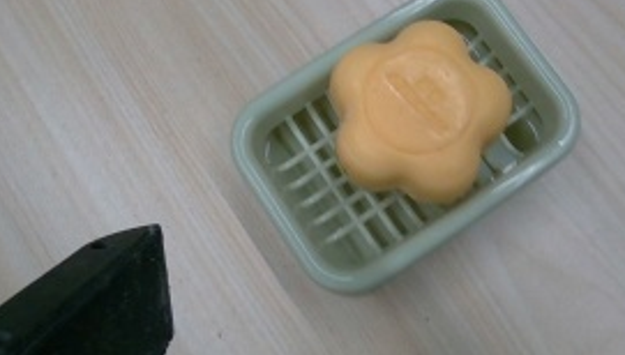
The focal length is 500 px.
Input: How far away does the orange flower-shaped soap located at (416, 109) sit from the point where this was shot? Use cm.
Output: It's 16.9 centimeters away.
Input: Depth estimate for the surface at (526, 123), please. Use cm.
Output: Maybe 20.0 centimeters.
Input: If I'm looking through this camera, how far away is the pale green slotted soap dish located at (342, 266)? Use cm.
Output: I'd say 19.8 centimeters.
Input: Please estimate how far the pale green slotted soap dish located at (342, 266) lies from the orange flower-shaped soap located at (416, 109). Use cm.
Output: It's about 6.9 centimeters.
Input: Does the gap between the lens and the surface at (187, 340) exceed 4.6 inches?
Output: Yes
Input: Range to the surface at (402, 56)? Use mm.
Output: Close to 175 millimeters.
